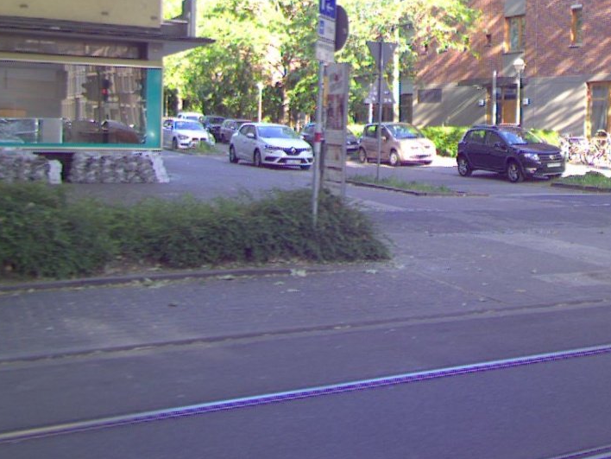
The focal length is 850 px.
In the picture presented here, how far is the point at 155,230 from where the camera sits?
8.77 meters

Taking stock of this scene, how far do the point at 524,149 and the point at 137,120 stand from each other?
1119cm

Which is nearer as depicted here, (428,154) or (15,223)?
(15,223)

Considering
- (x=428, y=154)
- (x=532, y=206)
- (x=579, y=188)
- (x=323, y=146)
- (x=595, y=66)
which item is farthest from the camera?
(x=595, y=66)

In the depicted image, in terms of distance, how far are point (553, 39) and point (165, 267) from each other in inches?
1299

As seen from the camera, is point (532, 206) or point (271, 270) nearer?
point (271, 270)

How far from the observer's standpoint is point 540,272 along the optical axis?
27.6 ft

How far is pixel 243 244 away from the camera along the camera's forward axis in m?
8.90

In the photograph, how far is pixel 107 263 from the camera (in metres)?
8.33

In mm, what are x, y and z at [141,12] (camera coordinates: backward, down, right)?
(-18890, -4606, -3589)

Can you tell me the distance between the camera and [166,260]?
8.59 meters

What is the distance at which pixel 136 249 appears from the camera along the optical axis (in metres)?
8.62

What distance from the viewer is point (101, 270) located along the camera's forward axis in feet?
26.5

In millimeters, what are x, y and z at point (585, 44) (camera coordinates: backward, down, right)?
(-35465, -7660, 12228)

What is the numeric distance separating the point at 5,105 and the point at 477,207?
11.8m

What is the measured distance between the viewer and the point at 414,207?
1408cm

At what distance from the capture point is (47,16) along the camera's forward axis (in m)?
18.1

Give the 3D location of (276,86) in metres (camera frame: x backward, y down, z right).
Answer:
(-59.58, -9.62, -1.95)

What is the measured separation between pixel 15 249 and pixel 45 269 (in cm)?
33

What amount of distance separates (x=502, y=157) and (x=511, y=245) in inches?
607

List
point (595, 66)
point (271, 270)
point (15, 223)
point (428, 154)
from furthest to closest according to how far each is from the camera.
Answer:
point (595, 66), point (428, 154), point (271, 270), point (15, 223)

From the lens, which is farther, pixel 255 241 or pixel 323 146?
pixel 323 146

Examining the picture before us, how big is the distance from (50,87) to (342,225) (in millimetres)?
15833
